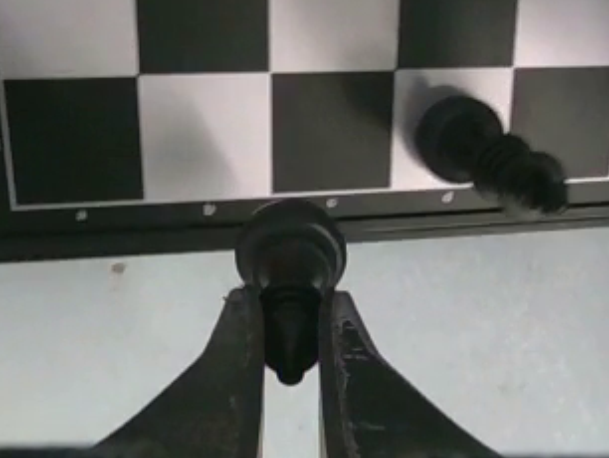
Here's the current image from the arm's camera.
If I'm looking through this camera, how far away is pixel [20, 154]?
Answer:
The camera is 20.7 cm from pixel [20, 154].
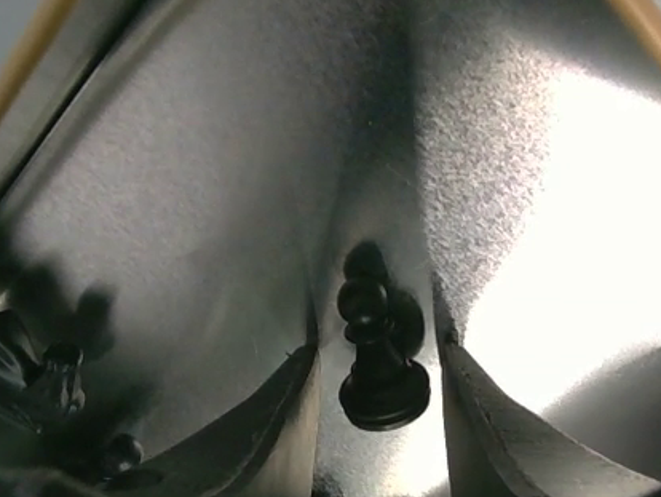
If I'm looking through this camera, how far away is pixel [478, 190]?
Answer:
The camera is 12.3 cm from pixel [478, 190].
